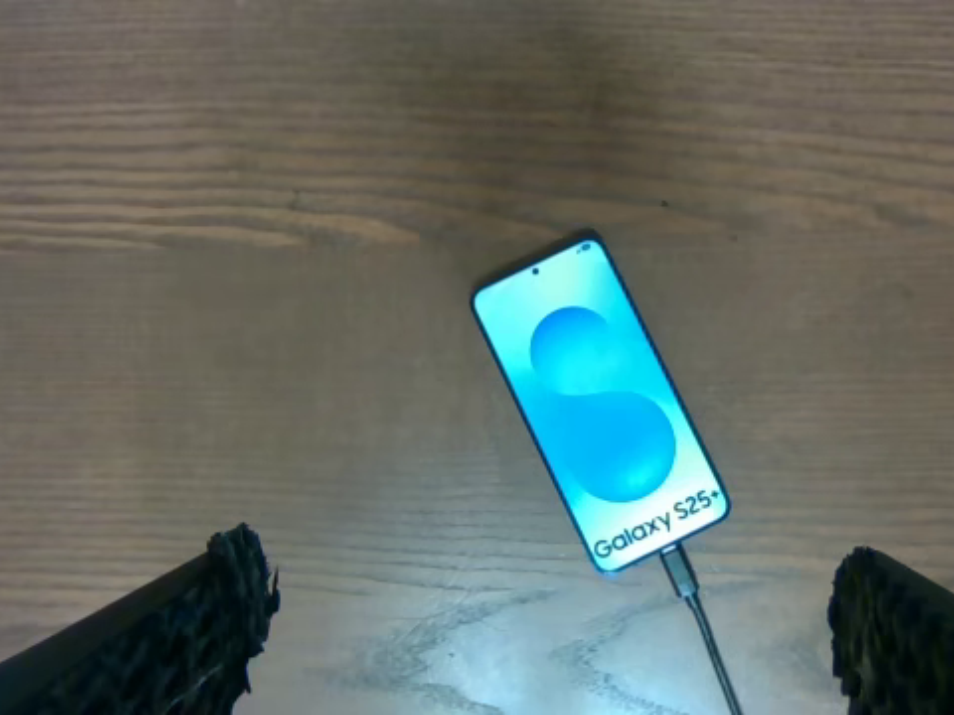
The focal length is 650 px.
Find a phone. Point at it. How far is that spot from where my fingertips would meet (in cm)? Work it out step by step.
Where the fingertips would meet: at (546, 586), depth ~ 9.5 cm
Phone: at (633, 469), depth ~ 32.1 cm
Forward = object depth - fingertip depth = 32.1 - 9.5 = 22.6 cm
Right of the fingertips ~ 4.1 cm
Down from the fingertips ~ 2.2 cm
Total distance = sqrt(forward**2 + right**2 + down**2) = sqrt(22.6**2 + 4.1**2 + 2.2**2) = 23.1 cm
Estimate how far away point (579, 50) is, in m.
0.35
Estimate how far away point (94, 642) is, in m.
0.07
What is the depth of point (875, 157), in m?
0.34
